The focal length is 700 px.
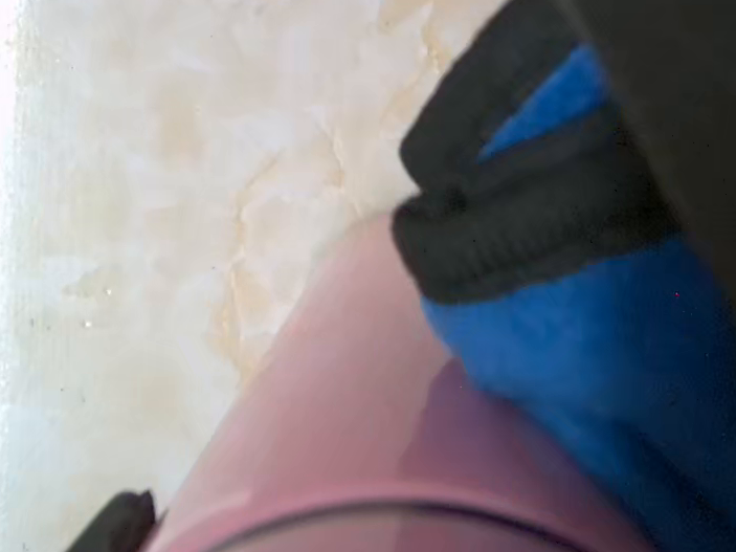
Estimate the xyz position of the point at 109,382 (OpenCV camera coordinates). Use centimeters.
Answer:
(-8.7, 3.1, 24.9)

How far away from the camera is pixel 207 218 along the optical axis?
25.1 cm

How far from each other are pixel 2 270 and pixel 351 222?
0.388 feet

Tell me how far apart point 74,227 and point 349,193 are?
3.74 inches

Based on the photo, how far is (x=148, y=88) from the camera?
0.808 feet

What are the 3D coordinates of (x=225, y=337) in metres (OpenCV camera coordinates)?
(-0.049, 0.018, 0.253)

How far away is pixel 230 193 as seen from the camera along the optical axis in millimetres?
252

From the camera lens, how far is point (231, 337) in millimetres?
253

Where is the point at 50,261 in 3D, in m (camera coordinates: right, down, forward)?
(-0.107, -0.006, 0.245)

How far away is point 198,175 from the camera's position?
0.821 feet

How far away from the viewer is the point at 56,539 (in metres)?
0.248

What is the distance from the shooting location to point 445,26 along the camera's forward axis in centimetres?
26.0

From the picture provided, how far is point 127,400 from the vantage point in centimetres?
24.9

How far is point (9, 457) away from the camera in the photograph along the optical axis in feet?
0.806
